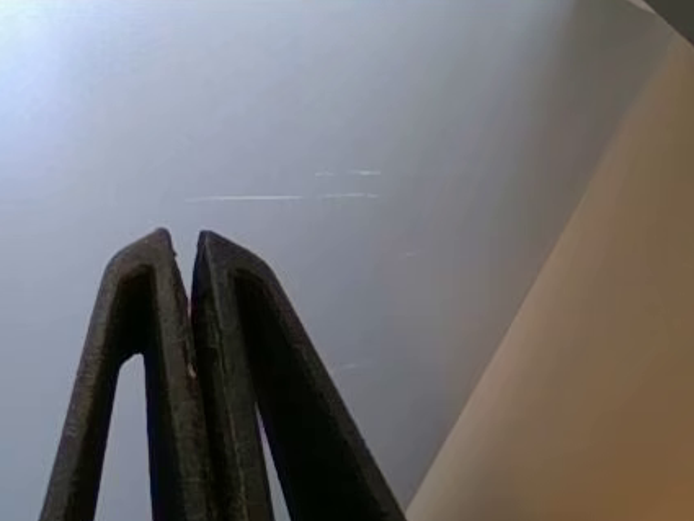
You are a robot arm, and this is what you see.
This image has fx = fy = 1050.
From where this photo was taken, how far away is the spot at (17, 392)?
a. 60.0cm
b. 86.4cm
a
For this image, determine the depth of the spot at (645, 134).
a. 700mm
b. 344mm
a
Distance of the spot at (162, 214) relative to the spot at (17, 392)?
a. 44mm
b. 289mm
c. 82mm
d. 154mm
d
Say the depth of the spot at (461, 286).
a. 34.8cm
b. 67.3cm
b
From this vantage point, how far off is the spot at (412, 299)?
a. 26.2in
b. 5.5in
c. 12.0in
a
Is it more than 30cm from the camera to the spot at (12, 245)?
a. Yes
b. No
a
